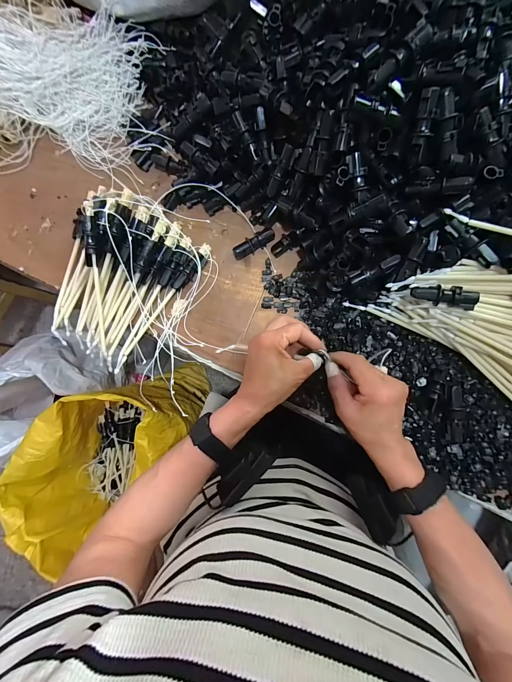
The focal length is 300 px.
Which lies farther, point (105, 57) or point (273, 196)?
point (105, 57)

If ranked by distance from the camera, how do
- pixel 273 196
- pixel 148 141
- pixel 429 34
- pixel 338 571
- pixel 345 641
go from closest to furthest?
pixel 345 641, pixel 338 571, pixel 429 34, pixel 273 196, pixel 148 141

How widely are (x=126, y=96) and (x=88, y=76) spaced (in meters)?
0.06

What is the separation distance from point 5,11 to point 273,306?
0.59 m

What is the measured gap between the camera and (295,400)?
41.5 cm

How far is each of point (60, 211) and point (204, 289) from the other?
0.918ft

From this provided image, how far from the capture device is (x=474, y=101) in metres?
0.31

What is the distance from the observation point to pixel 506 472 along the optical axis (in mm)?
376

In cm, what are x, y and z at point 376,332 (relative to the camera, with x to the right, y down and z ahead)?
(16.4, -1.4, 40.3)

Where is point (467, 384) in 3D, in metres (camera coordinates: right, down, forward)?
(0.279, 0.056, 0.393)

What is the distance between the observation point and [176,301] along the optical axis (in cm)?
45.7

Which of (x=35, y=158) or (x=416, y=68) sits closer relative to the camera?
(x=416, y=68)

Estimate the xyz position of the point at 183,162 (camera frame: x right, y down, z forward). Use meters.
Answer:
(-0.113, -0.281, 0.454)

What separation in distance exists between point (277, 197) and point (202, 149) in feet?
0.43

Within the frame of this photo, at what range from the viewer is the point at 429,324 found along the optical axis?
0.38 metres

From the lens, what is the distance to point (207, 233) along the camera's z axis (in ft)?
1.52

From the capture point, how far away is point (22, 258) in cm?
48.2

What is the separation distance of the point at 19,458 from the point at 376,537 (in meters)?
0.67

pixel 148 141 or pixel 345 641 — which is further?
pixel 148 141

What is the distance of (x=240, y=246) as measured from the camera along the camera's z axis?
1.432 ft

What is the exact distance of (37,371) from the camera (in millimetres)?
685

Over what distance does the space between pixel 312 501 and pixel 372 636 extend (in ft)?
0.62

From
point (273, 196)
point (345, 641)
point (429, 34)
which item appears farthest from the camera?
point (273, 196)
